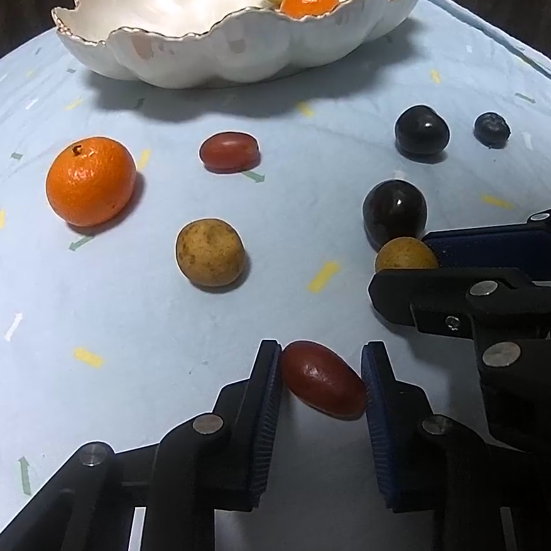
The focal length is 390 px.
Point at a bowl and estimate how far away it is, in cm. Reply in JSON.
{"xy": [174, 59], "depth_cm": 16.9}
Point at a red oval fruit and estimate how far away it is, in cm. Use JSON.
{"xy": [322, 379], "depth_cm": 10.9}
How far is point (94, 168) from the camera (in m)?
0.147
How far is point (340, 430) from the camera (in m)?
0.115
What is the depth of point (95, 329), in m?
0.134
